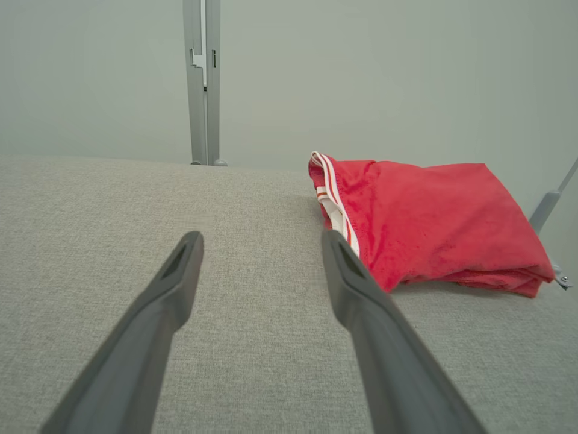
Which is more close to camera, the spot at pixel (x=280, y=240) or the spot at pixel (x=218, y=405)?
The spot at pixel (x=218, y=405).
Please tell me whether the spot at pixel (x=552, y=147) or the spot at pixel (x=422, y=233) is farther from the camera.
The spot at pixel (x=552, y=147).
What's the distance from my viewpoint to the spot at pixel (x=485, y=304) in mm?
283mm.
